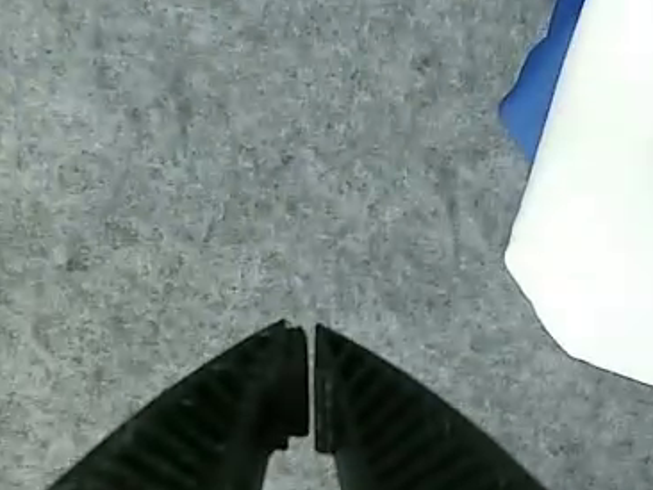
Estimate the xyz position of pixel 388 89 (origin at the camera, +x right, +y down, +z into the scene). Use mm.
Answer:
(17, -43, 225)

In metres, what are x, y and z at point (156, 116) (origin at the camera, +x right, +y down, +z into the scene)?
(-0.048, -0.037, 0.232)

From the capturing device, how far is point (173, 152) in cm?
23.5

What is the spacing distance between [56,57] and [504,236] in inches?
5.39

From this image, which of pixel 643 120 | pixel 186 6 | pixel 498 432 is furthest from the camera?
pixel 498 432

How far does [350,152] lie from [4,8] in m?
0.104

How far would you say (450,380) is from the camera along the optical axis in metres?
0.248

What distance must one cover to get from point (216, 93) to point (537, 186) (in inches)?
3.68

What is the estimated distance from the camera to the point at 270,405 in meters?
0.120

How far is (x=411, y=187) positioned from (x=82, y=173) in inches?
3.76

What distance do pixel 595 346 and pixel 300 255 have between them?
0.291 feet

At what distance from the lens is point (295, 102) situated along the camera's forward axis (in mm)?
228

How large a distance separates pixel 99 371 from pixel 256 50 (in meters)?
0.111

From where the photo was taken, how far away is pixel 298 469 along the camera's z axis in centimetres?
26.1

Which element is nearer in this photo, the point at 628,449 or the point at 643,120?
the point at 643,120

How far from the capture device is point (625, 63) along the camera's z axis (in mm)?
177

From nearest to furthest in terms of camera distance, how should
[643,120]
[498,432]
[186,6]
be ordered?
1. [643,120]
2. [186,6]
3. [498,432]

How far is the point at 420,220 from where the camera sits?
0.234 metres

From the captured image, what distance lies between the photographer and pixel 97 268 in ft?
0.809

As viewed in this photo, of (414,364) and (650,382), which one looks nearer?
(650,382)

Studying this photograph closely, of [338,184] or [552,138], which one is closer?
[552,138]

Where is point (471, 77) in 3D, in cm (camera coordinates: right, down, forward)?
(4.0, -4.6, 22.2)

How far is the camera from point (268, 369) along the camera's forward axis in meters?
0.122
